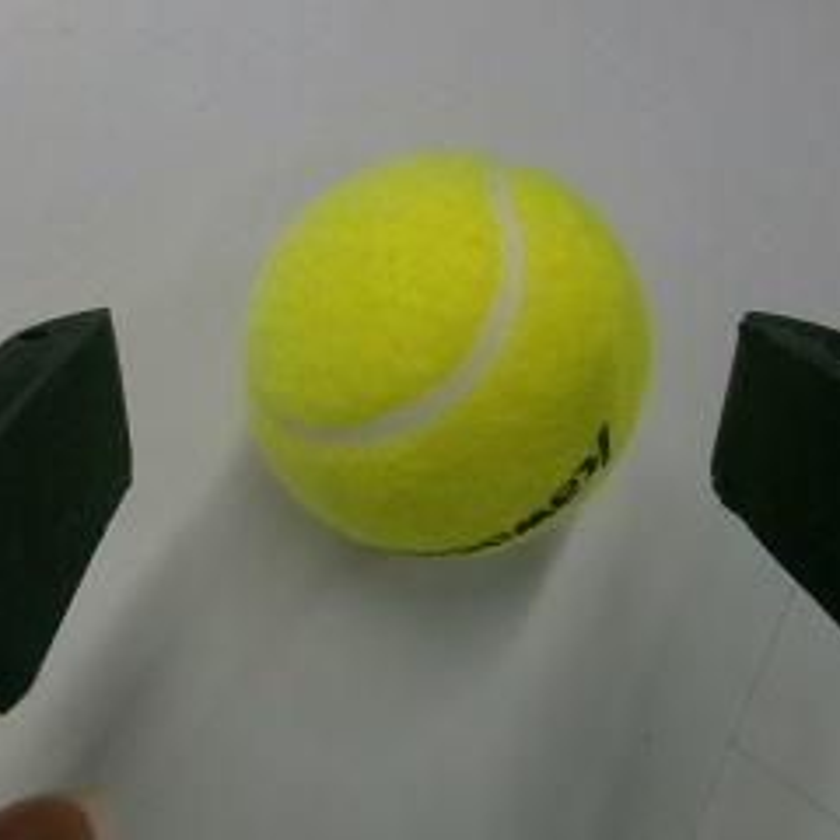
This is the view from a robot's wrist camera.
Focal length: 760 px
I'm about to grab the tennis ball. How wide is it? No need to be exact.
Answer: 6 cm
